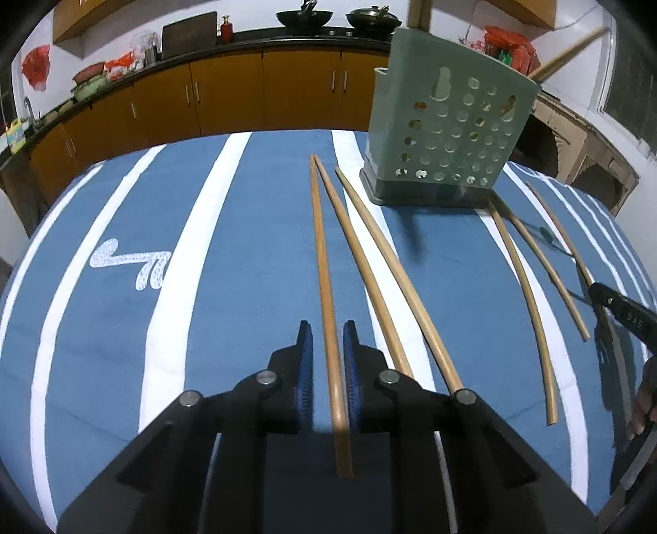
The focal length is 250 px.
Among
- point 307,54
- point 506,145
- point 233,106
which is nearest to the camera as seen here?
point 506,145

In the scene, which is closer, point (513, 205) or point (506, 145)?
point (506, 145)

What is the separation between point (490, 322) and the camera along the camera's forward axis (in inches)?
5.39

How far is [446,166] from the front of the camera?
0.580ft

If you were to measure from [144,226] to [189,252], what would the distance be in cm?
6.7

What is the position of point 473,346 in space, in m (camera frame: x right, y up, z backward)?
(0.086, -0.047, -0.126)

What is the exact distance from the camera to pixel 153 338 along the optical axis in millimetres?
116

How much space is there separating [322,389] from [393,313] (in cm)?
5.9

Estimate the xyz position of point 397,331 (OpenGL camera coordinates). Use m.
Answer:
(0.037, -0.034, -0.129)

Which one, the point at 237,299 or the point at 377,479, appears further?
the point at 237,299

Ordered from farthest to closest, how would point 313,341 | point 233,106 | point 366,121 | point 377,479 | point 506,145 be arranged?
point 366,121 → point 233,106 → point 506,145 → point 313,341 → point 377,479

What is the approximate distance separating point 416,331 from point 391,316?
1.7 centimetres

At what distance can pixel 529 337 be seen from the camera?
0.423 feet

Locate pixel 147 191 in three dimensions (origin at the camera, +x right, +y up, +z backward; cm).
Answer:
(-18.7, 7.9, -20.3)

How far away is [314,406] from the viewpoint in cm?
10.5

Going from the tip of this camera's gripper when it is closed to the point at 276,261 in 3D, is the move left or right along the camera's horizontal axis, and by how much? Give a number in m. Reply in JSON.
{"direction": "left", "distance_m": 0.033}

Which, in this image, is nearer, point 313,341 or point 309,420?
point 309,420

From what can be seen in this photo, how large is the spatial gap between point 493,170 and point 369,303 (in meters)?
0.172

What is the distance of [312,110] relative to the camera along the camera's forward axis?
1.120 meters

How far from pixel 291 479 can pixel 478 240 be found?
0.693 ft

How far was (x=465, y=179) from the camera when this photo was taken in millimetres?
188

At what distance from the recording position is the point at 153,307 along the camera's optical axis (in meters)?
0.129

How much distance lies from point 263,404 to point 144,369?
0.092 metres

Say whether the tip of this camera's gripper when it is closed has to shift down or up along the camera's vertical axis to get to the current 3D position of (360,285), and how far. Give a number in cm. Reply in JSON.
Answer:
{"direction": "up", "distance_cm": 2.4}

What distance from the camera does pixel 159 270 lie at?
146 mm

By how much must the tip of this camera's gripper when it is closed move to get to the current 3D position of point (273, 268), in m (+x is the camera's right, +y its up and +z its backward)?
(-0.034, 0.035, -0.023)

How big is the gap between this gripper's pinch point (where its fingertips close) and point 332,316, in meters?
0.010
